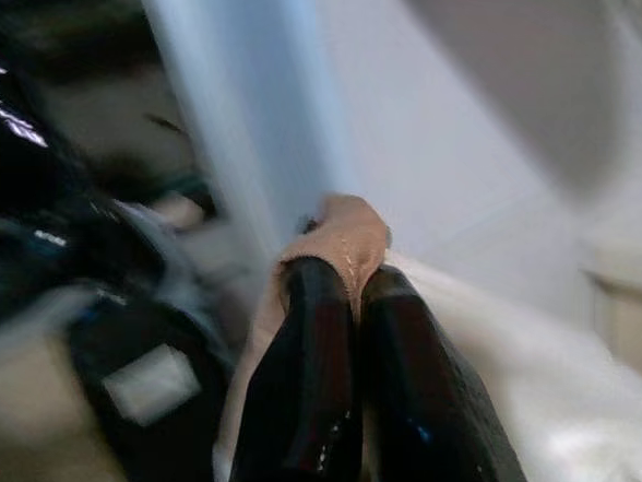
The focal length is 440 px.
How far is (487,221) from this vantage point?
292 mm

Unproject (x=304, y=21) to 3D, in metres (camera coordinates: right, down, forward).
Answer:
(-0.009, -0.108, 0.214)

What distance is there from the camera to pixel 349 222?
0.335 ft

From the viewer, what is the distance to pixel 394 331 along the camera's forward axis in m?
0.068

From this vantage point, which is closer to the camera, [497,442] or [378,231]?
[497,442]

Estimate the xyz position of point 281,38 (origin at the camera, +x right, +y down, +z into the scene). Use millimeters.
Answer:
(-22, -108, 234)

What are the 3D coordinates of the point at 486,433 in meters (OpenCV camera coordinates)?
(0.022, 0.026, 0.060)

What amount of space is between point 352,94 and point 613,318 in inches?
11.94

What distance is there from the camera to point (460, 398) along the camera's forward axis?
61 mm

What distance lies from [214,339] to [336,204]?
0.409m

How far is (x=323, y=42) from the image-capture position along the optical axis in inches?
8.44

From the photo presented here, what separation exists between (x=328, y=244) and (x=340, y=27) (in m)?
0.163

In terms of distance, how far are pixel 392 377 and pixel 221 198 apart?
328mm

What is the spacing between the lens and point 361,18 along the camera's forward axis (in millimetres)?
219

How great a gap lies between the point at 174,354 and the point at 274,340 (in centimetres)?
41.9

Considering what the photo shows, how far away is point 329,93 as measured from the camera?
22.3 cm

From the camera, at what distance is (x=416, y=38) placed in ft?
0.774

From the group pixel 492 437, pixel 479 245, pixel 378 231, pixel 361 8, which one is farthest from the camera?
pixel 479 245

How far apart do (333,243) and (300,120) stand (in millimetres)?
173

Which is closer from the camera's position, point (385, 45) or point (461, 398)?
point (461, 398)

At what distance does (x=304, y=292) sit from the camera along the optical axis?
0.249 feet

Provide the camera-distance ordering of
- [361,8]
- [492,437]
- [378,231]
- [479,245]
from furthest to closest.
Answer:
[479,245] > [361,8] > [378,231] > [492,437]
